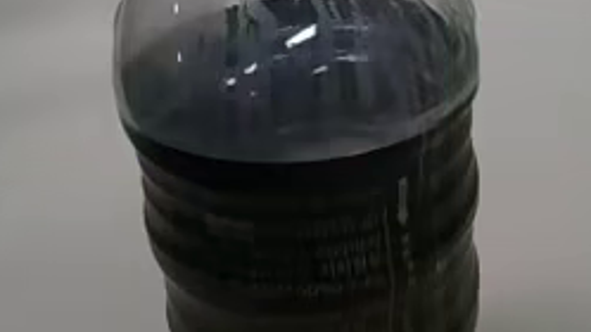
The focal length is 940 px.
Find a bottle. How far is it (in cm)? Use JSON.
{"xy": [295, 93], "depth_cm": 15.0}
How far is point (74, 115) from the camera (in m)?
0.414
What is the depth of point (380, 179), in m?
0.157
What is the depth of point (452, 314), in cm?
18.4
